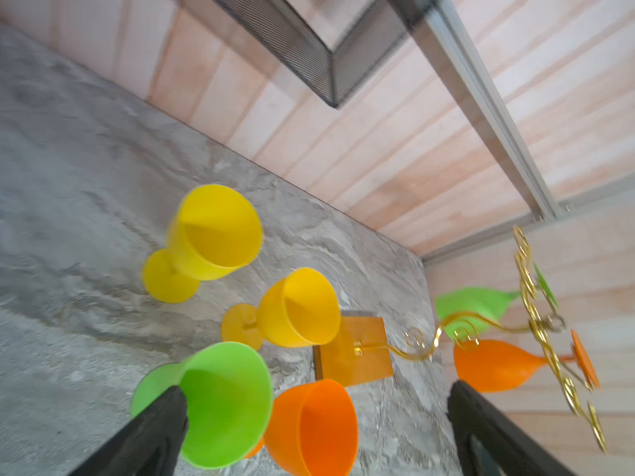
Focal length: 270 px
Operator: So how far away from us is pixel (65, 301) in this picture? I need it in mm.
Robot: 287 mm.
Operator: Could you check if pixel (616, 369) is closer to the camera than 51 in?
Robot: Yes.
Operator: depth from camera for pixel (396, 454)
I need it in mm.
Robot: 533 mm.
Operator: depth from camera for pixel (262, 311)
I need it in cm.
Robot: 31.1 cm.
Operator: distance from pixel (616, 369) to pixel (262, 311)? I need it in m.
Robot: 0.808 m.
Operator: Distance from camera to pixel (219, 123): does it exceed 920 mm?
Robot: No.
